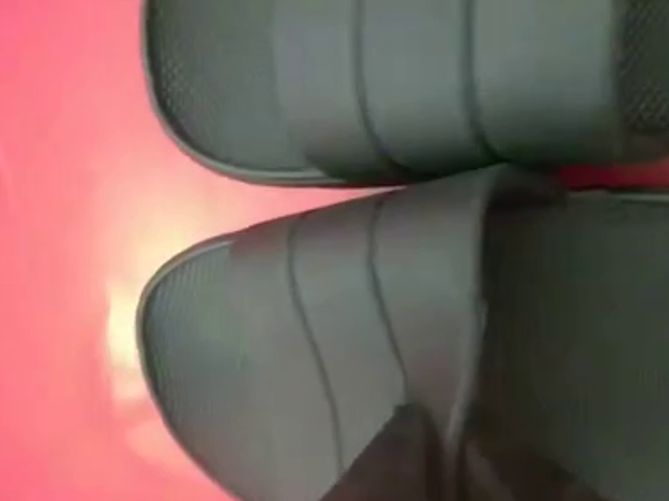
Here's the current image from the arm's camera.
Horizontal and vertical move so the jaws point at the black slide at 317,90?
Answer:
1.0 in to the left; 2.3 in up
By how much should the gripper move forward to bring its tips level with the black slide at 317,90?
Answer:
approximately 1.4 in
